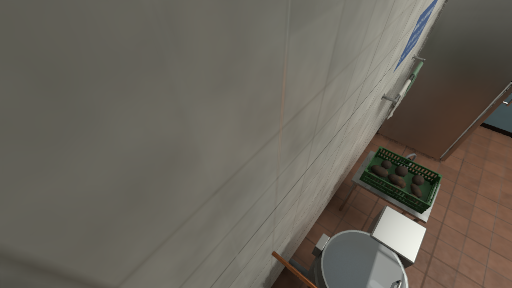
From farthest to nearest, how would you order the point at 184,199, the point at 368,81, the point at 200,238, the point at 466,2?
the point at 466,2 > the point at 368,81 > the point at 200,238 > the point at 184,199

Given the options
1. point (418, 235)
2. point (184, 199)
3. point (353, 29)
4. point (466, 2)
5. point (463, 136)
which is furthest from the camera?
point (463, 136)

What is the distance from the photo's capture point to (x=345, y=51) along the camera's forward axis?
1.959ft

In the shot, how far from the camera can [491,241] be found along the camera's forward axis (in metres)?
2.218

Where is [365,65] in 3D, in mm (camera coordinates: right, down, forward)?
(398, -285, 840)

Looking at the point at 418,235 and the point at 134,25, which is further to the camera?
the point at 418,235

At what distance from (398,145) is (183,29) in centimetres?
340.9

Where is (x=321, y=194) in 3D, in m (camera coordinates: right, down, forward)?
(0.475, 0.366, 1.675)

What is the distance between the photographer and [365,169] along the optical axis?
6.231ft

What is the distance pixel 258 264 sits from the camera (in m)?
1.066

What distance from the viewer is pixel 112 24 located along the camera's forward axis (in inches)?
6.67

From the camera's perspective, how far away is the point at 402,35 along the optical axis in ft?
3.753

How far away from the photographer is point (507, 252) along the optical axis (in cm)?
215.1

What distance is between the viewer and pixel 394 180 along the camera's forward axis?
6.303 ft

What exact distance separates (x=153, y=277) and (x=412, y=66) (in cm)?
315.0

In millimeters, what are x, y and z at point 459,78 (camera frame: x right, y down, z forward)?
(1927, -620, 2189)

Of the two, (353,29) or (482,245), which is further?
(482,245)

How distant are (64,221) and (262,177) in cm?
40.0

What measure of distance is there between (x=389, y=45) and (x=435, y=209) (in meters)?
2.245

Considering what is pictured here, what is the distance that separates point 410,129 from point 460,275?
1542mm

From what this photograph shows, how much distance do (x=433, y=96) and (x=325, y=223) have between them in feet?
5.731

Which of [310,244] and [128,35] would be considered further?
[310,244]

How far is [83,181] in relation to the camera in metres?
0.210
